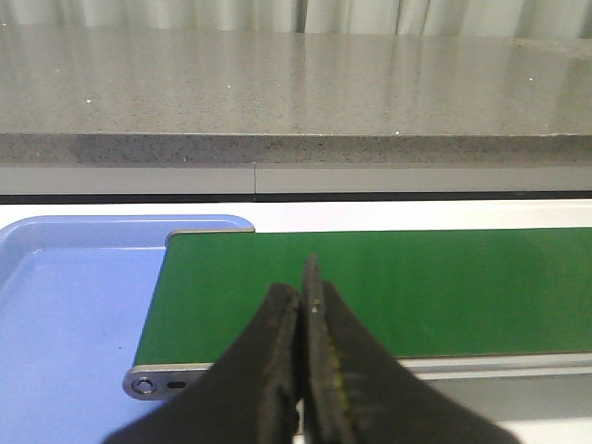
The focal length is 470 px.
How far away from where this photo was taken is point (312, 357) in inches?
3.44

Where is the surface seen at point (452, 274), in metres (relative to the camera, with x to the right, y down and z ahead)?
(0.128, 0.043, 0.392)

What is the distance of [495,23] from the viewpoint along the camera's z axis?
113.2 cm

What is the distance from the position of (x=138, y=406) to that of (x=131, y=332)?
0.246ft

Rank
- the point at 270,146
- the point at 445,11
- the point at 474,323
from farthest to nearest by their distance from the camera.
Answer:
the point at 445,11, the point at 270,146, the point at 474,323

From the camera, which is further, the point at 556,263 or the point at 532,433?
the point at 556,263

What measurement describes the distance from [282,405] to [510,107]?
27.87 inches

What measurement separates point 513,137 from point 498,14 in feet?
2.301

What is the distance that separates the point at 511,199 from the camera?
646mm

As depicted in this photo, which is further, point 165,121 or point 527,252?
point 165,121

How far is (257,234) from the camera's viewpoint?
430 millimetres

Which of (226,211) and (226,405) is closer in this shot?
(226,405)

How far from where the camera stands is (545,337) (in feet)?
1.105

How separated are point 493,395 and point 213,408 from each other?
0.379 meters

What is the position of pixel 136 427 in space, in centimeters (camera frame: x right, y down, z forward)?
(-1.9, 2.4, 5.8)

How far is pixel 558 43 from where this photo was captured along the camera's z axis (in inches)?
43.23

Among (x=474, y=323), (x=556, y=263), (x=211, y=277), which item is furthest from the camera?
(x=556, y=263)

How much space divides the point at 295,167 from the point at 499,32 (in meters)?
0.843

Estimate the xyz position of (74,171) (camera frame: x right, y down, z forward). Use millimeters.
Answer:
(-263, -60, 570)

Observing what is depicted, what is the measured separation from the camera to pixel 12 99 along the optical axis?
62.0 cm

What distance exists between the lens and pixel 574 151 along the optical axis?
0.598 metres

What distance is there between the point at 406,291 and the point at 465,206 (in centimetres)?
29.9

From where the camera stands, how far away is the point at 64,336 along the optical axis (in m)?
0.405
